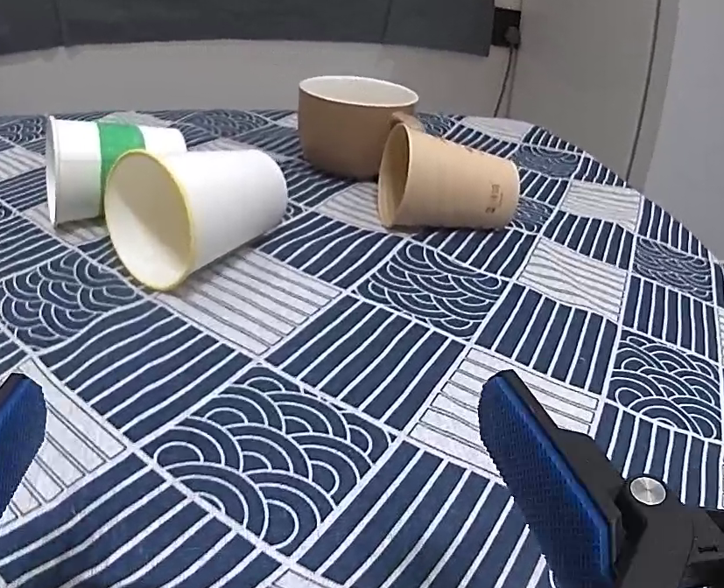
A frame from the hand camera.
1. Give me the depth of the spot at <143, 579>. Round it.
Approx. 0.15m.
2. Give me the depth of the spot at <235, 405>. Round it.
Approx. 0.22m.
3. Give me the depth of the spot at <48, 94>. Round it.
Approx. 0.96m.
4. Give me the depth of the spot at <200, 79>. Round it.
Approx. 1.02m.
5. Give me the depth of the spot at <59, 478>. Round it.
Approx. 0.17m.
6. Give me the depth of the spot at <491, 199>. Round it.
Approx. 0.36m.
